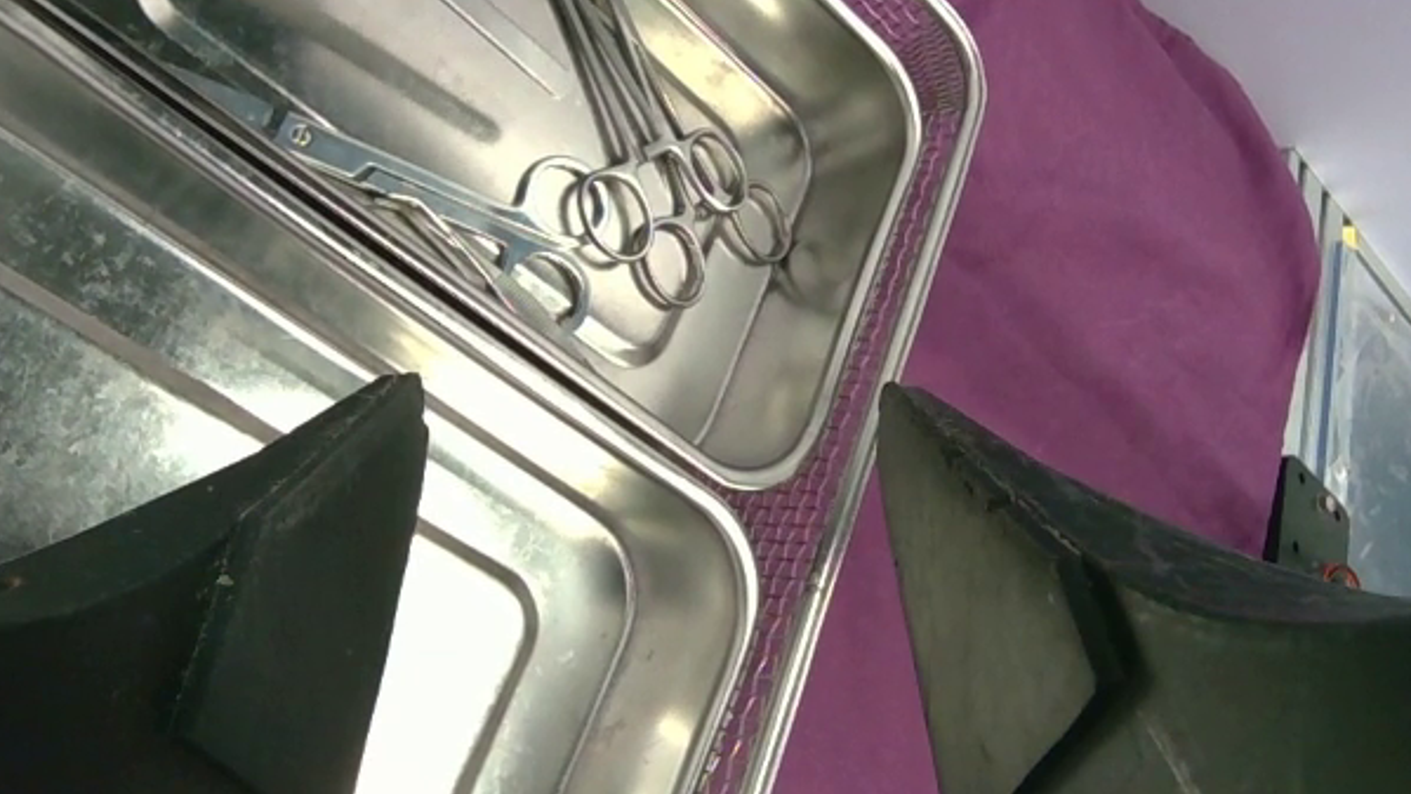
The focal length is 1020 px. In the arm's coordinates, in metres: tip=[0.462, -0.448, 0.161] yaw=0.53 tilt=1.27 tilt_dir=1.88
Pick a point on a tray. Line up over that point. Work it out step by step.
Tray: at (22, 312)
Spot straight below the gripper: (363, 487)
Gap right in the image ~ -0.077 m
Gap up in the image ~ 0.031 m
Image right, in the arm's axes = (cos(yaw), sin(yaw)) = (cos(0.53), sin(0.53)) = (0.863, 0.506)
Image up, in the arm's axes = (-sin(yaw), cos(yaw)) = (-0.506, 0.863)
Move = gap right * image right + gap up * image up = -0.077 * (0.863, 0.506) + 0.031 * (-0.506, 0.863) = (-0.082, -0.012) m
Target = tip + move = (0.462, -0.448) + (-0.082, -0.012) = (0.380, -0.460) m
Distance to move = sqrt((-0.082)**2 + (-0.012)**2) = 0.083 m
Lined up to begin with (within 0.02 m)? 0.083 >= 0.02, so no
